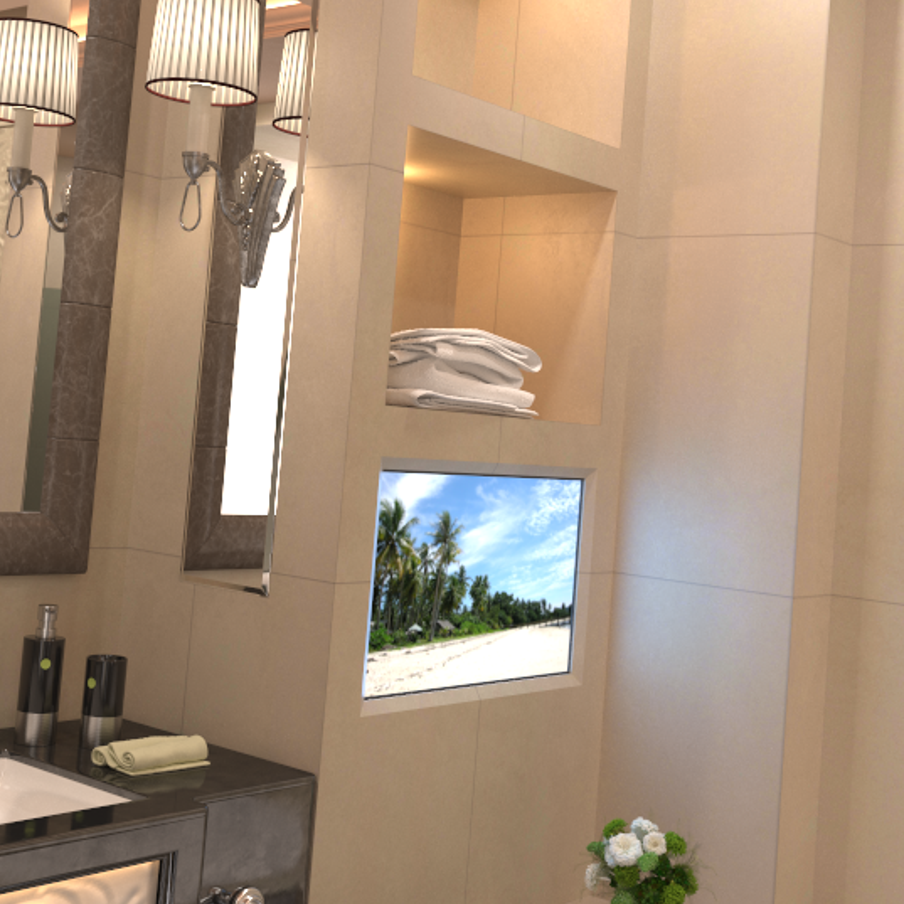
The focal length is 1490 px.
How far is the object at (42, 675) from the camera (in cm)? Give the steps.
Edge pixels: (47, 604), (34, 747)
Real span ≈ 22.1 cm
Apparent span = √((47 - 34)² + (747 - 604)²) = 144 px
Depth = focal length × real span / apparent span = 1490 × 22.1 / 144 = 228.7 cm
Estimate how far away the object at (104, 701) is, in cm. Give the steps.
Edge pixels: (101, 654), (94, 747)
Real span ≈ 14.5 cm
Apparent span = √((101 - 94)² + (747 - 654)²) = 93 px
Depth = focal length × real span / apparent span = 1490 × 14.5 / 93 = 232.3 cm
